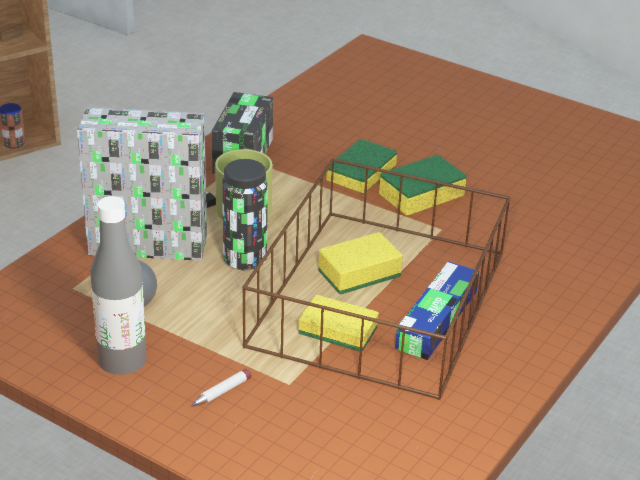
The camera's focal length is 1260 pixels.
1. Can you tell me which is farther away, the spot at pixel (x=559, y=40) or the marker at (x=223, y=387)?
the spot at pixel (x=559, y=40)
2. How much depth separates the sponge at (x=360, y=263) from the spot at pixel (x=25, y=411)?
3.8 ft
3. Need the camera-distance difference: the spot at pixel (x=310, y=84) minus the jar at (x=244, y=213).
1.7 ft
4. Is the spot at pixel (x=80, y=417) more remote from the camera than the spot at pixel (x=192, y=233)? Return a boolean.
false
5. Tell me the distance from the viewpoint to the spot at pixel (x=418, y=410).
5.0 ft
6. The jar at (x=244, y=213) from the marker at (x=223, y=387), distance?
0.9 ft
